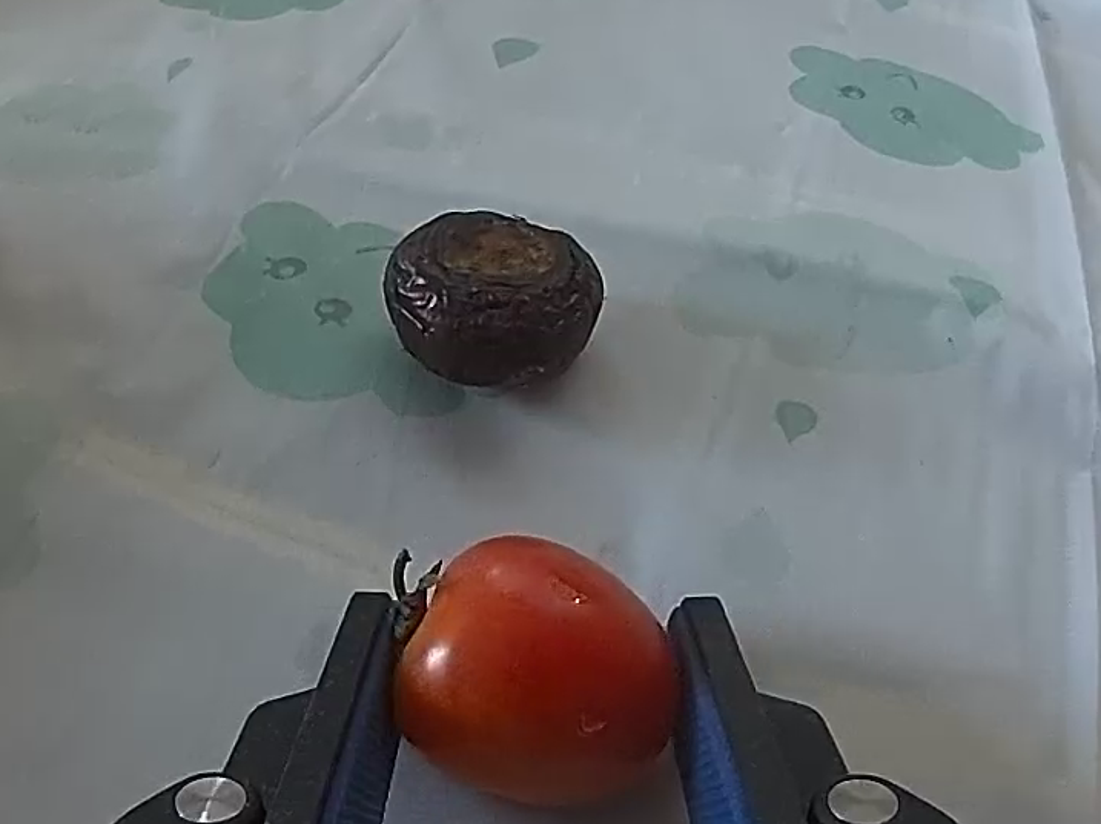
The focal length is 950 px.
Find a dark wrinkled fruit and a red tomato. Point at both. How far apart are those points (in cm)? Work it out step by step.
Dark wrinkled fruit: pixel (495, 296), depth ≈ 14.7 cm
Red tomato: pixel (535, 669), depth ≈ 10.0 cm
Gap in the image plane ≈ 4.5 cm
Depth gap = 14.7 - 10.0 = 4.7 cm
Straight-line distance = √(gap in the image plane² + depth gap²) = √(4.5² + 4.7²) = 6.5 cm
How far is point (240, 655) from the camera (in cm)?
12.9
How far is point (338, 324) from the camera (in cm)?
17.0
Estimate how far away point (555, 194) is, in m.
0.193
